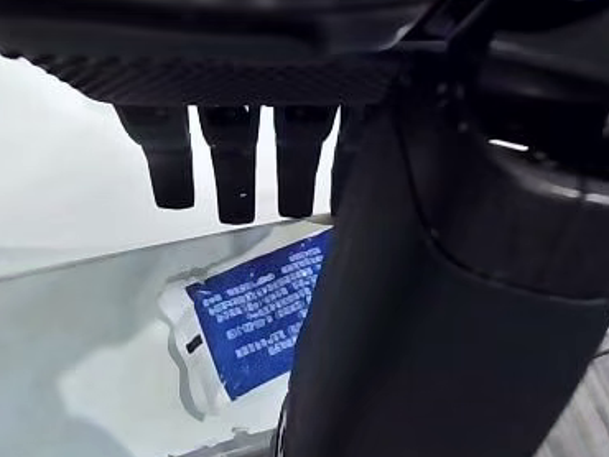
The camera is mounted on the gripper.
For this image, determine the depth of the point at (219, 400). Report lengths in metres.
The point at (219, 400) sits about 0.195 m away.
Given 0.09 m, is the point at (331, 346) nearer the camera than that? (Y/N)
Y
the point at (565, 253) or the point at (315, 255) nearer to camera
The point at (565, 253), it seems.
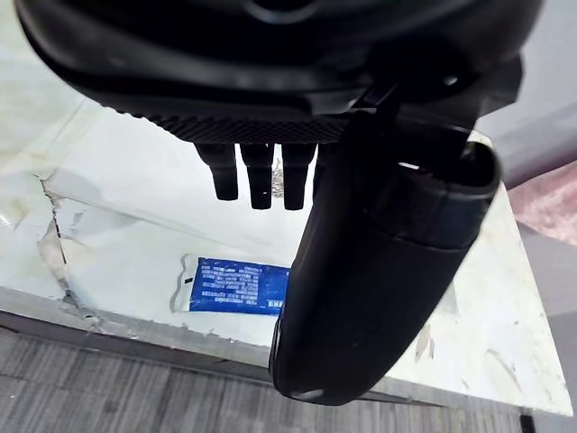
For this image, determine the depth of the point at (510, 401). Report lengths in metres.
The point at (510, 401) sits about 0.320 m away.
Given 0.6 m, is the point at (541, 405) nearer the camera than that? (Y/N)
Y
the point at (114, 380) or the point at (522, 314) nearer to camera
The point at (522, 314), it seems.
